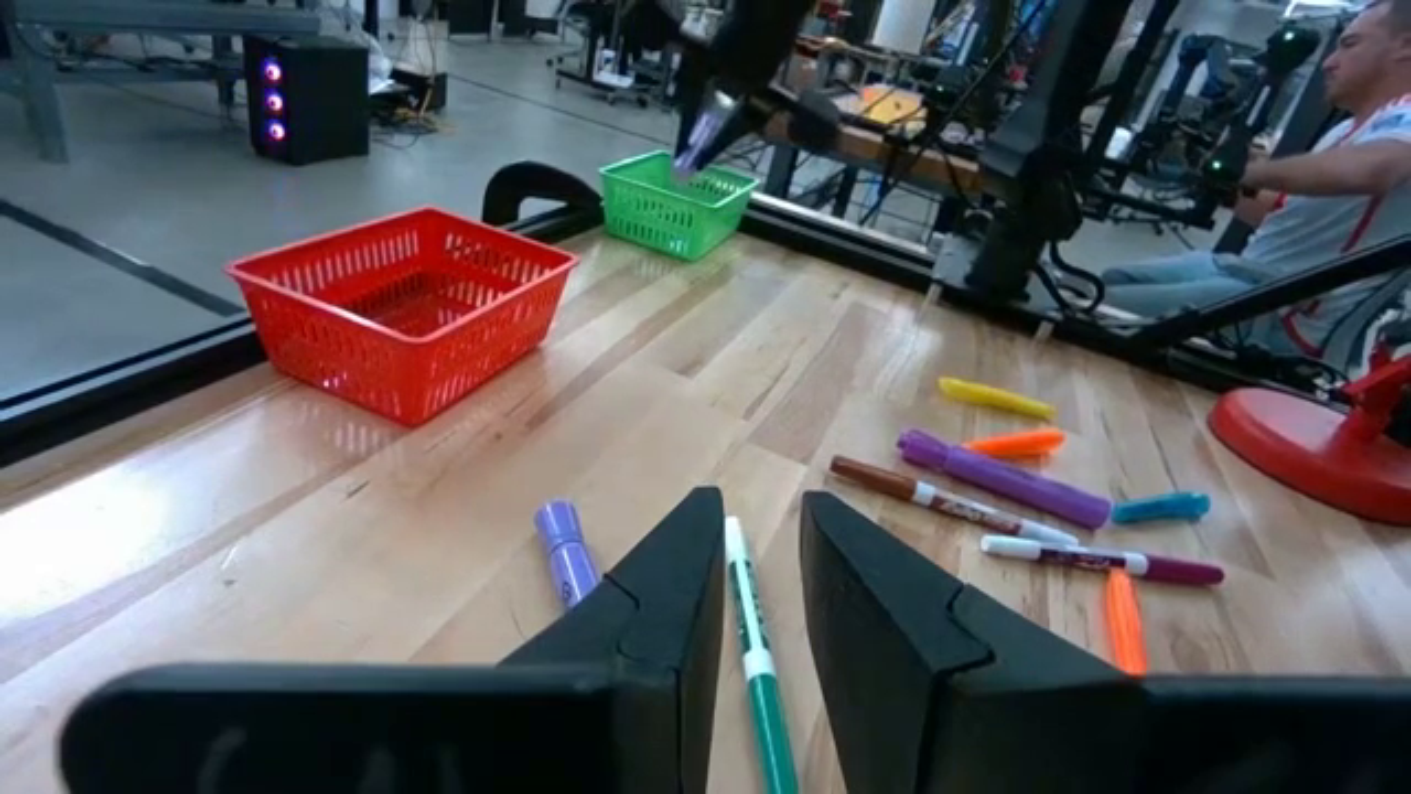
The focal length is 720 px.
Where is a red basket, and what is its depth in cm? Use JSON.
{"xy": [404, 305], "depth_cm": 44.6}
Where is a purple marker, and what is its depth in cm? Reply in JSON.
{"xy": [1006, 481], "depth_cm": 41.5}
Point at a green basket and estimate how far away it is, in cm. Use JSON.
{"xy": [677, 219], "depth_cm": 63.6}
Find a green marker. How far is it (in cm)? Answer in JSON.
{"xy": [766, 706], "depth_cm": 24.4}
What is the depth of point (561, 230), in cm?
63.8
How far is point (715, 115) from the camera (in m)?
0.590
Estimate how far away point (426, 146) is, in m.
3.980
